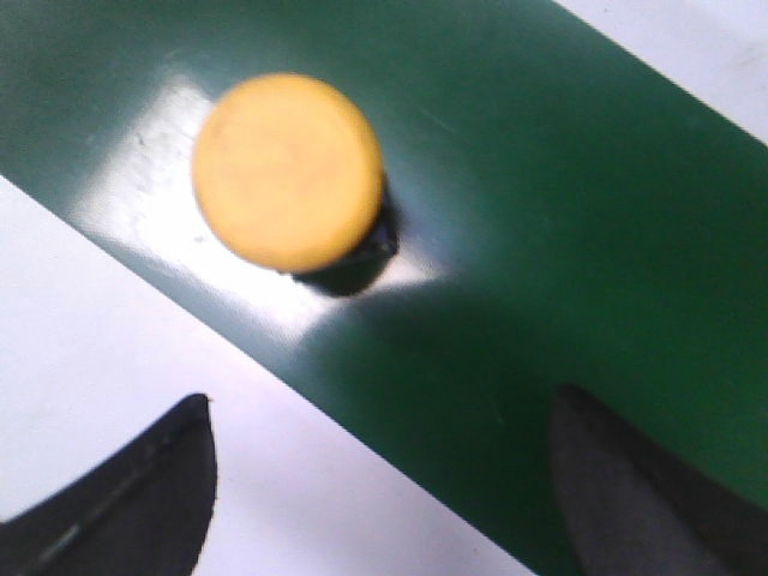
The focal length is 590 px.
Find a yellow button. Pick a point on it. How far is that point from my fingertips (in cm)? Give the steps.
Where the fingertips would meet: at (395, 436), depth ≈ 11.7 cm
Yellow button: at (289, 173), depth ≈ 9.9 cm
Forward = object depth − fingertip depth = 9.9 − 11.7 = -1.8 cm
Right of the fingertips ≈ -1.8 cm
Down from the fingertips ≈ -4.9 cm
Distance = √(forward² + right² + down²) = √((-1.8)² + (-1.8)² + (-4.9)²) = 5.5 cm
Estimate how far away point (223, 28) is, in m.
0.193
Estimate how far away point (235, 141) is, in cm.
9.9
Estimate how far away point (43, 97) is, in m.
0.194
